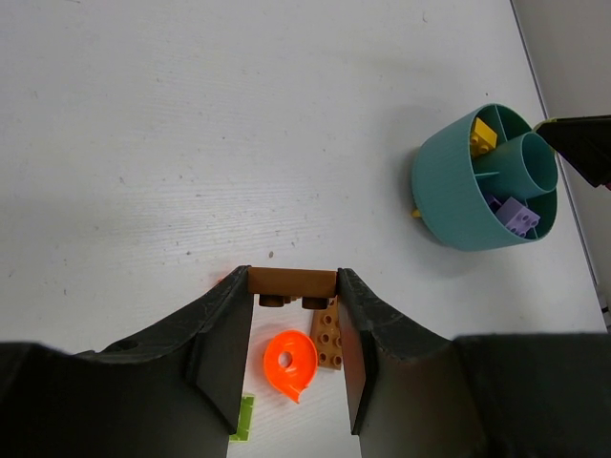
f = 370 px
Exceeds 1 centimeter in width: the purple brick at pixel (x=514, y=215)? Yes.
Tell me how far it is between the purple brick at pixel (x=514, y=215) and the teal bowl at pixel (x=446, y=185). 6.7 centimeters.
Tell me the distance between the camera and the purple brick at pixel (x=514, y=215). 34.6 centimeters.
